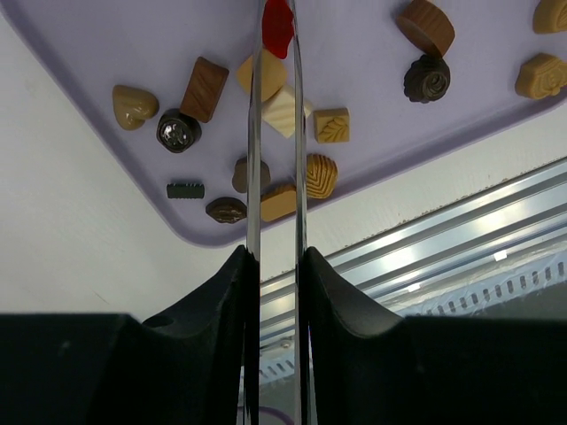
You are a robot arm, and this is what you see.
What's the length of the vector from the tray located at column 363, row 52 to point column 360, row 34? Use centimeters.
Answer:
approx. 1.1 cm
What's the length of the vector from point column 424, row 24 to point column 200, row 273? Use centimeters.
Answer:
approx. 24.7 cm
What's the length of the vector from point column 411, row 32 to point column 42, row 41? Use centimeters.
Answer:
approx. 21.8 cm
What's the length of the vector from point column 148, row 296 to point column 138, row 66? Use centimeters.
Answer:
approx. 20.1 cm
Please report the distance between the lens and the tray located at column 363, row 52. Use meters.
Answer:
approx. 0.215 m
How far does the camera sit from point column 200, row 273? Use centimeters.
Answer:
approx. 30.7 cm
